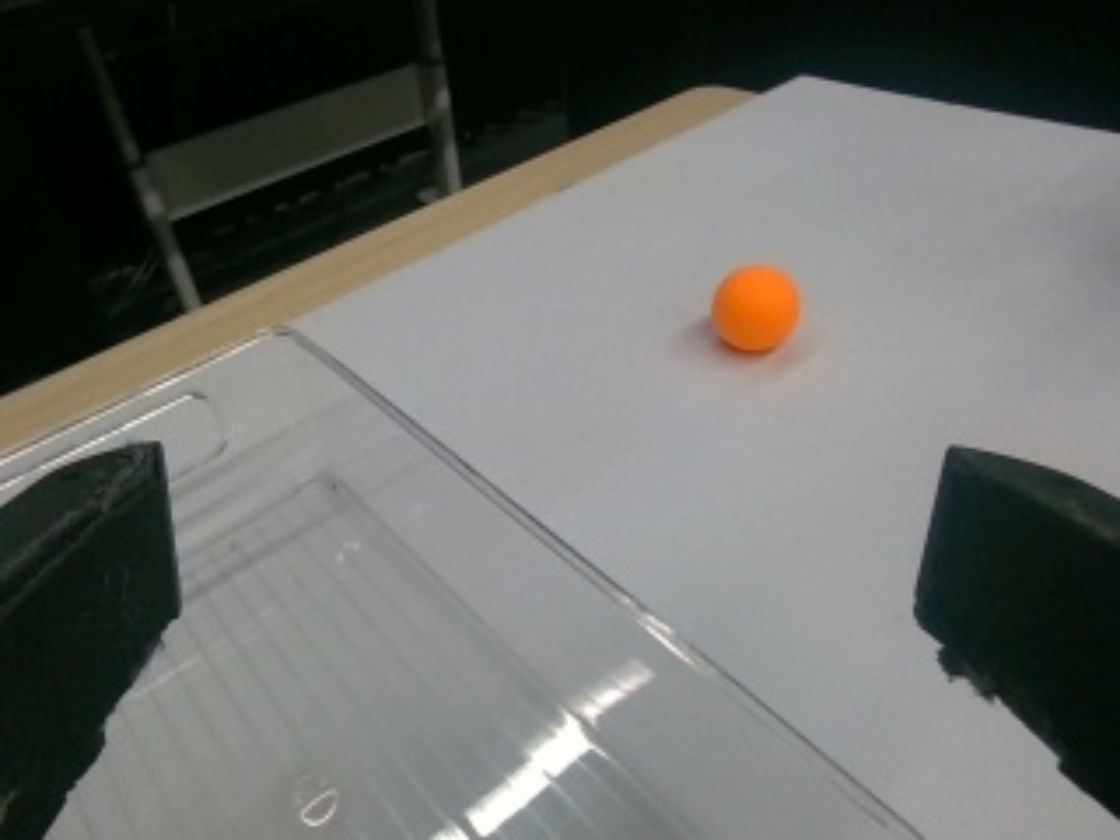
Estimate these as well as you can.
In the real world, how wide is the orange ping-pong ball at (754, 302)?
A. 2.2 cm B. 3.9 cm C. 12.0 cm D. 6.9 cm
B.
